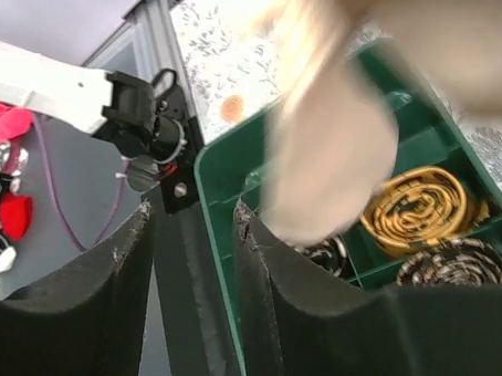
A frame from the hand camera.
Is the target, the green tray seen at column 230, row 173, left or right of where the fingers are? Right
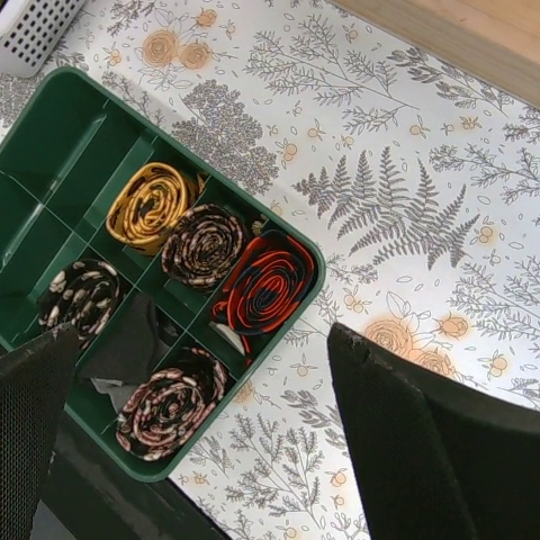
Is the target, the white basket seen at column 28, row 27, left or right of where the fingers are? Left
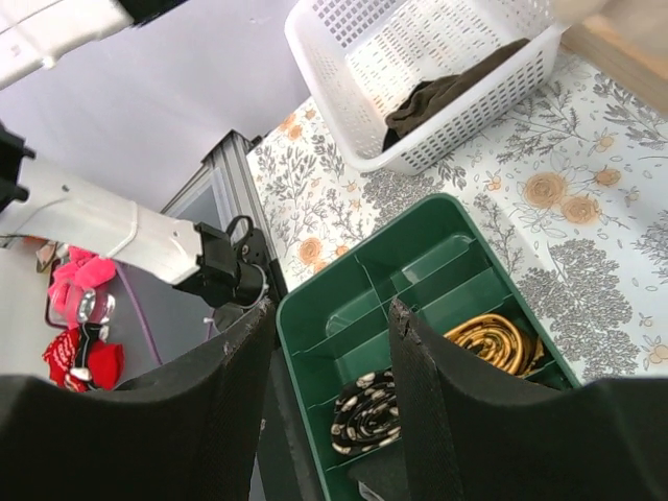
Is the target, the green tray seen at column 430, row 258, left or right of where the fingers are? Right
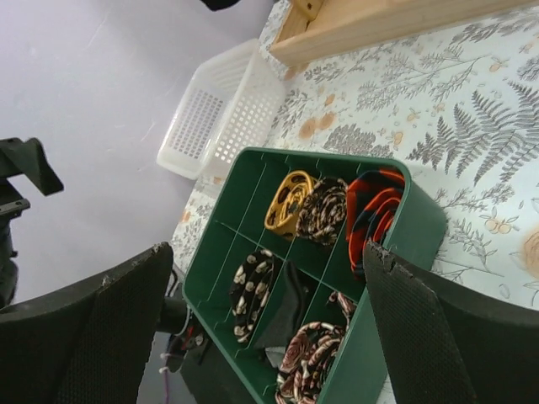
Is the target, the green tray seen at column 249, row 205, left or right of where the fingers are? Left
